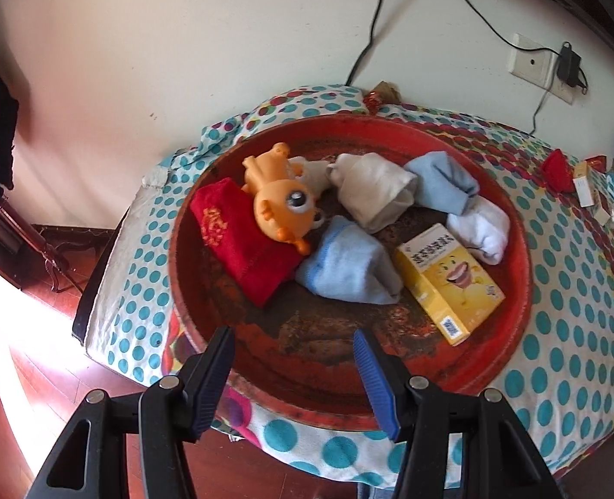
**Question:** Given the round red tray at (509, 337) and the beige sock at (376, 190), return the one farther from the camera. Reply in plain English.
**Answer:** Of the round red tray at (509, 337) and the beige sock at (376, 190), the more remote from the camera is the beige sock.

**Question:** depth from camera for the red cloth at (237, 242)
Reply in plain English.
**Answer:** The estimated depth of the red cloth at (237, 242) from the camera is 19 centimeters.

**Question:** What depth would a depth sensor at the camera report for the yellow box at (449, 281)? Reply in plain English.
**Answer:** The yellow box at (449, 281) lies at roughly 17 centimeters from the camera.

